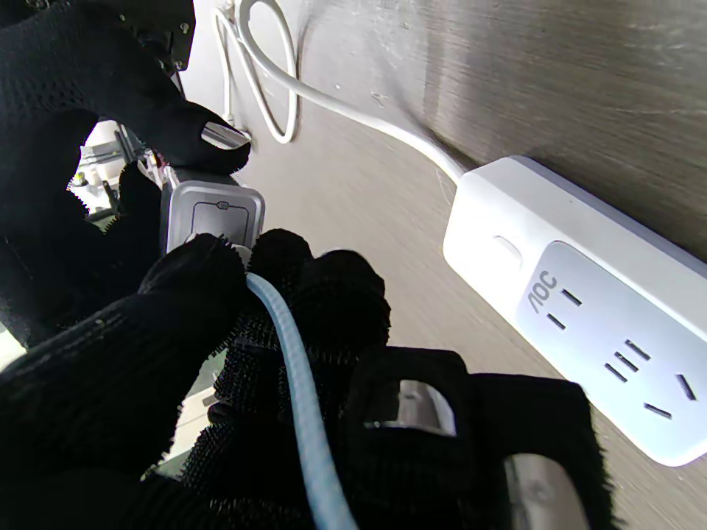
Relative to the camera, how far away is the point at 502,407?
2.67 inches

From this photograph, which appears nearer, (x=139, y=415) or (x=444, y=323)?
(x=139, y=415)

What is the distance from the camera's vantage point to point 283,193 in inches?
18.40

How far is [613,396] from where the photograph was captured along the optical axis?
0.441 ft

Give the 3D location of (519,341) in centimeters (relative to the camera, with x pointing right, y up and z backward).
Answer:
(8.1, -3.8, -20.7)

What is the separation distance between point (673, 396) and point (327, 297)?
0.331 ft

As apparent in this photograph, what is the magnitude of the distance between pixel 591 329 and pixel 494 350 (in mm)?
96

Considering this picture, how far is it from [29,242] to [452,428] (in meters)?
0.140

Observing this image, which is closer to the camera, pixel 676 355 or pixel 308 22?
pixel 676 355

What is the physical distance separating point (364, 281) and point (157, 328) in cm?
4.7

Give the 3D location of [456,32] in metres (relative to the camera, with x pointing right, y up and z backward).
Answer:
(0.042, 0.096, -0.176)

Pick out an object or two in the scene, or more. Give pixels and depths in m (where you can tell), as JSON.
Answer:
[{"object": "power strip", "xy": [617, 324], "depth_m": 0.126}, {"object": "light blue cable", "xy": [299, 383]}]

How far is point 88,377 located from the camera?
0.184 feet

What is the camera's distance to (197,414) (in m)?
0.572

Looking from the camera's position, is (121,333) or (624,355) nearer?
(121,333)

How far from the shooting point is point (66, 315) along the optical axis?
11.8cm

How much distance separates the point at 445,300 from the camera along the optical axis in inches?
9.88

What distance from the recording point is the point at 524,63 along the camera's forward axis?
0.154 metres
